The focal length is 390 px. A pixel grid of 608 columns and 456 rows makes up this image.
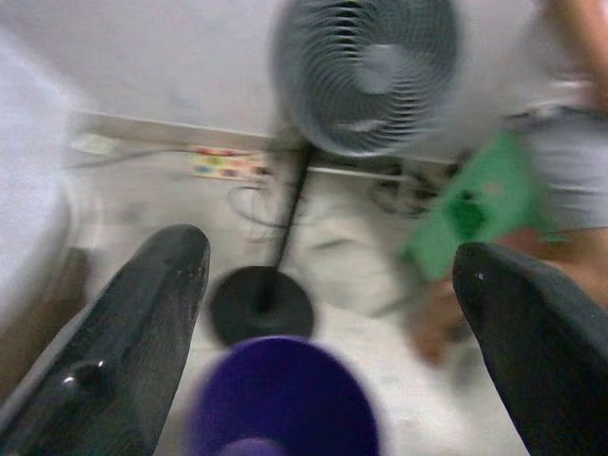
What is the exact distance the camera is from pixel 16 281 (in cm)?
18.2

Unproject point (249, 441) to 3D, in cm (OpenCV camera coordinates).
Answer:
(-11.9, 42.4, 76.8)

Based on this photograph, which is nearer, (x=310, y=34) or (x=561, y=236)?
(x=310, y=34)

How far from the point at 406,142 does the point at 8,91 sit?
1.530ft

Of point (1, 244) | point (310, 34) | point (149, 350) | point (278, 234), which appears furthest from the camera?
point (278, 234)

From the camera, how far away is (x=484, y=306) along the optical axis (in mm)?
88

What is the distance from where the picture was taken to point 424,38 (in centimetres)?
49.8

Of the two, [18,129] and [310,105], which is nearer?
[18,129]

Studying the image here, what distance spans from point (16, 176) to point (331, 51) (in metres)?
0.38

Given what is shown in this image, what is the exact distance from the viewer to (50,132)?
0.753ft

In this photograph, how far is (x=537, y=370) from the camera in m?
0.07

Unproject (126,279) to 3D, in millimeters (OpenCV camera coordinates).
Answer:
(-33, 9, 70)

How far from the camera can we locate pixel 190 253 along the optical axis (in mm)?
85

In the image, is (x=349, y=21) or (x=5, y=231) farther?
(x=349, y=21)

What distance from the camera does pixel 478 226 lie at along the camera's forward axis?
1.01 m

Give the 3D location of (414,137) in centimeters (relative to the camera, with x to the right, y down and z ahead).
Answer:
(15.2, -13.0, 56.0)

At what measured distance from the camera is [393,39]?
484 mm

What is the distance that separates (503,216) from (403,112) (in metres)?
0.55

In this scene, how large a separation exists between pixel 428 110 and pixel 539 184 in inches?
17.75

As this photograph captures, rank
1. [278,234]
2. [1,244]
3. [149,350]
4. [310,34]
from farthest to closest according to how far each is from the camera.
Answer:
[278,234] > [310,34] > [1,244] > [149,350]

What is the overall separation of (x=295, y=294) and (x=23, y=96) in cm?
85.0

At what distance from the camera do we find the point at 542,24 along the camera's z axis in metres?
0.83

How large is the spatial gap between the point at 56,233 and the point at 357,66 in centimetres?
39.7
